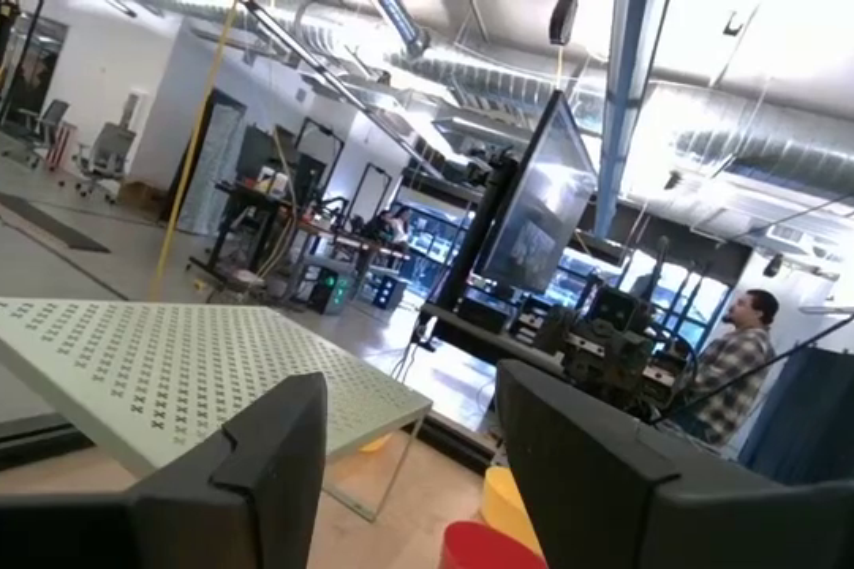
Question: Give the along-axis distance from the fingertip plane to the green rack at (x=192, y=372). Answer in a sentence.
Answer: The approach depth from the fingertips to the green rack at (x=192, y=372) is about 7.6 inches.

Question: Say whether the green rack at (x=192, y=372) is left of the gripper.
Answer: Yes.

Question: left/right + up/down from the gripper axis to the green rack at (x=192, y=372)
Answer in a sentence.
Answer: In the gripper's frame, pointing the fingers straight at the green rack at (x=192, y=372) calls for a shift of 4.7 inches to the left and 4.2 inches down.

